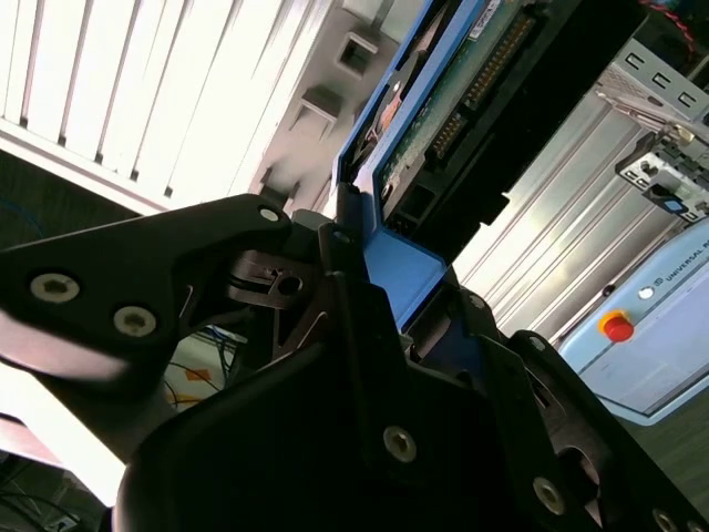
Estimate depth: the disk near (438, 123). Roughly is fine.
12 centimetres
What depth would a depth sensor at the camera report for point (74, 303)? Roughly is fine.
7 centimetres
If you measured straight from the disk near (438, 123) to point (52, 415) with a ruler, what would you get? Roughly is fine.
11 centimetres
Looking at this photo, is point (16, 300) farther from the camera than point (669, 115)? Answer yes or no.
no
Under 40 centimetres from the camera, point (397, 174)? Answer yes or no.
yes
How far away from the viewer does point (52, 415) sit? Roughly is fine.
7 centimetres
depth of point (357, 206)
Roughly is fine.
15 centimetres
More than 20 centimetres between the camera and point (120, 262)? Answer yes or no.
no
